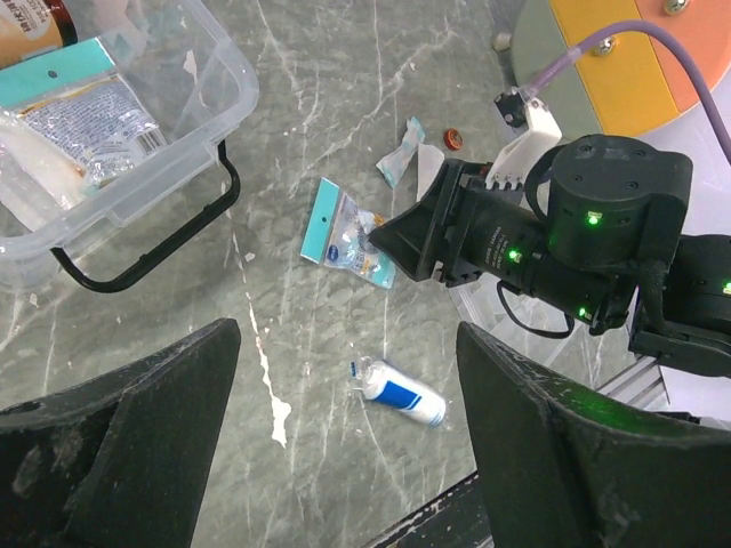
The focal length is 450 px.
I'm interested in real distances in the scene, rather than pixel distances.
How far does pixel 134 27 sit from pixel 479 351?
29.2 centimetres

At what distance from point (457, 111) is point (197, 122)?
0.35 meters

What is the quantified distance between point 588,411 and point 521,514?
0.03 meters

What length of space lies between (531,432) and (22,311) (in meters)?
0.30

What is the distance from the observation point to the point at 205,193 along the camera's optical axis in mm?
347

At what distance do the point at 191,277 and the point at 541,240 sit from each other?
253mm

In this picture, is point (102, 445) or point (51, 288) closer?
point (102, 445)

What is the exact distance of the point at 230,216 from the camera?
0.36 metres

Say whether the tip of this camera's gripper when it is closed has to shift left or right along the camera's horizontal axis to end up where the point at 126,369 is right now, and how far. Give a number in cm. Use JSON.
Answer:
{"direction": "left", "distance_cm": 5.4}

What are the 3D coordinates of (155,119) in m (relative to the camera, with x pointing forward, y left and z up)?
(0.329, 0.154, 0.117)

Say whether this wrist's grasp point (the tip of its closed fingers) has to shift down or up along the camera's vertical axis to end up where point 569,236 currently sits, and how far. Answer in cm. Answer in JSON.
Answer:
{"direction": "up", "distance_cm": 4.2}

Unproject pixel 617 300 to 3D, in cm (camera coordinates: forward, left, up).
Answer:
(28.3, -16.1, -1.5)

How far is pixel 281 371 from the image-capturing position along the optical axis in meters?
0.36

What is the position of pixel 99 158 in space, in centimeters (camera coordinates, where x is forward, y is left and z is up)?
(28.2, 16.8, 7.6)

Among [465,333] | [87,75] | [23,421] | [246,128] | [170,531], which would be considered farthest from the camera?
[246,128]

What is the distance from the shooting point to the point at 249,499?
324mm

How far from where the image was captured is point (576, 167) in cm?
24.7

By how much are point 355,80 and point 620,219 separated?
12.58 inches

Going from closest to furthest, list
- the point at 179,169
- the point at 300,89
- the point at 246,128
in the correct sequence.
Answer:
1. the point at 179,169
2. the point at 246,128
3. the point at 300,89

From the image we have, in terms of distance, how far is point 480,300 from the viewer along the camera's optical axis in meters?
0.51

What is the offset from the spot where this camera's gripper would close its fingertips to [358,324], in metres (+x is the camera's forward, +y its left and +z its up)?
(0.258, 0.007, -0.025)

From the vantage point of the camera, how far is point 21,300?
0.27 meters

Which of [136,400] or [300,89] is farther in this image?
[300,89]

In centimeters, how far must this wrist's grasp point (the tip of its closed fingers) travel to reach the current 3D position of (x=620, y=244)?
18.0

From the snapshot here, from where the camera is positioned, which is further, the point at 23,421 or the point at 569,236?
the point at 569,236

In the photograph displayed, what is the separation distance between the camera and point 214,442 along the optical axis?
0.13m

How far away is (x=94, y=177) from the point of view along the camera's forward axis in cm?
28.3
